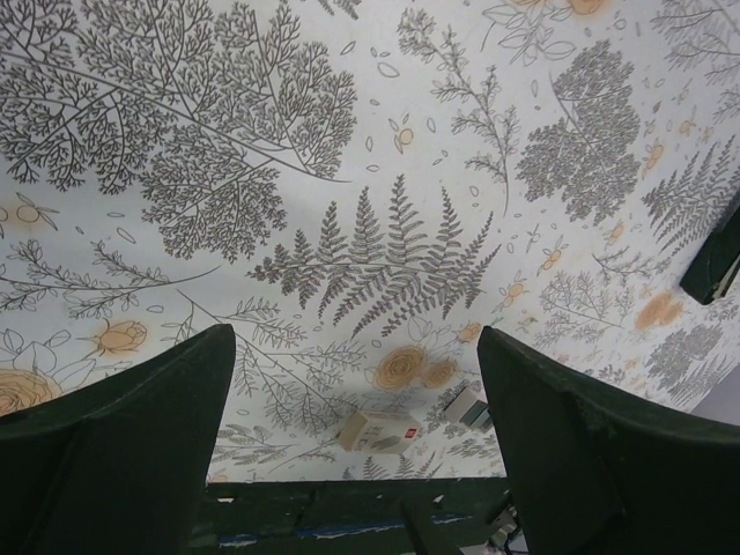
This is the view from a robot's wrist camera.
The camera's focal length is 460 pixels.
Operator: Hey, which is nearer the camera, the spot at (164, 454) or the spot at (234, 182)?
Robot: The spot at (164, 454)
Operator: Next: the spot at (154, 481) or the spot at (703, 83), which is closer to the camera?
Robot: The spot at (154, 481)
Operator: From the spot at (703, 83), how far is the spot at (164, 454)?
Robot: 36.3 cm
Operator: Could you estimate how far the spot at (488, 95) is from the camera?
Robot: 22.2 cm
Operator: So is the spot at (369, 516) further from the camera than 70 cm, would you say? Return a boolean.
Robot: False
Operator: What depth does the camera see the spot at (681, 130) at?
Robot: 30.4 cm
